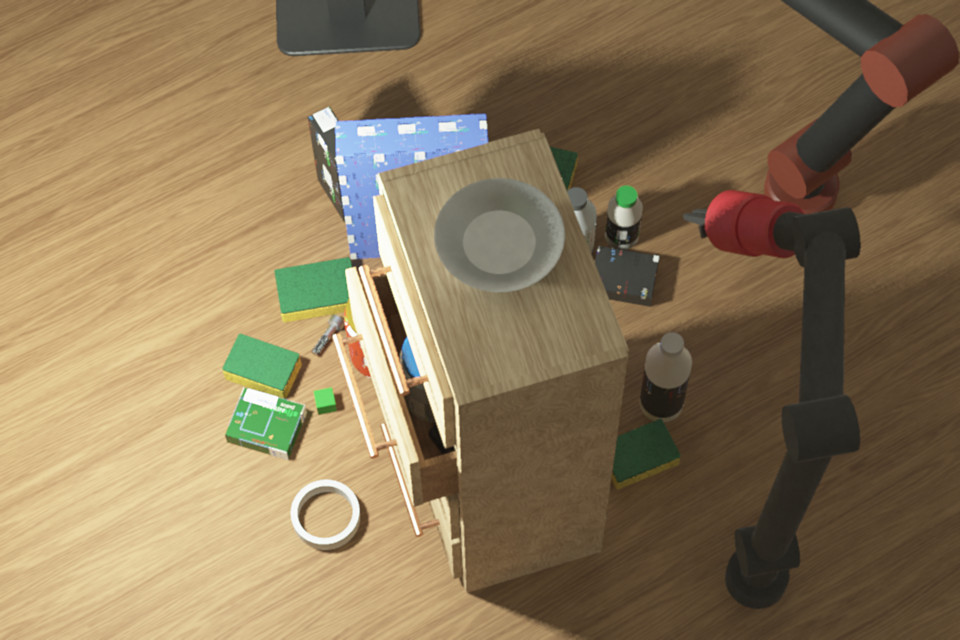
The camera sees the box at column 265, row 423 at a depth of 2.66m.
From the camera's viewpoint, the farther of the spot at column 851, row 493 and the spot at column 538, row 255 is the spot at column 851, row 493.
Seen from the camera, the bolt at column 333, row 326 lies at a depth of 2.73m.
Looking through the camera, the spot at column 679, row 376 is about 2.56m away.
